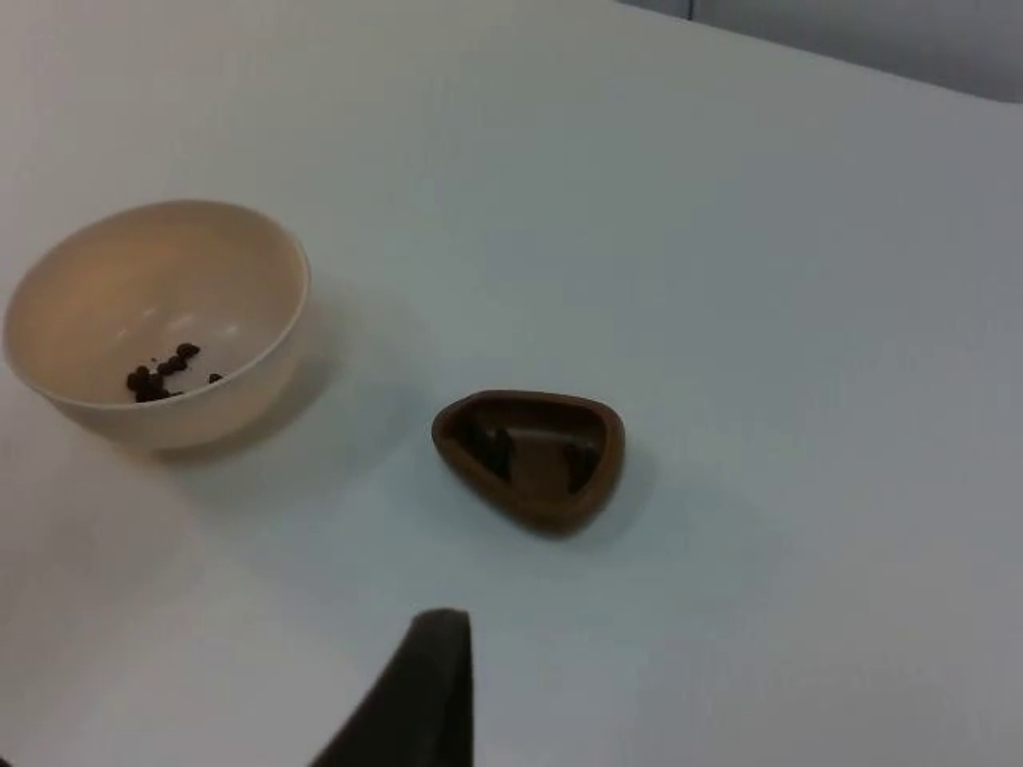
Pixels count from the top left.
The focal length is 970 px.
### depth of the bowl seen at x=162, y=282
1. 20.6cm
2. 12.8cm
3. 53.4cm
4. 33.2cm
3

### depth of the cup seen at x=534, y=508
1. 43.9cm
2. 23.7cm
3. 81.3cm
1

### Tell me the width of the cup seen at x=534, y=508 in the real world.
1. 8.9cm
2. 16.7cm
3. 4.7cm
1

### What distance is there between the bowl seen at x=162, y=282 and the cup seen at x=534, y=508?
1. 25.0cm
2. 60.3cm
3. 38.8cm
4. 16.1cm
1

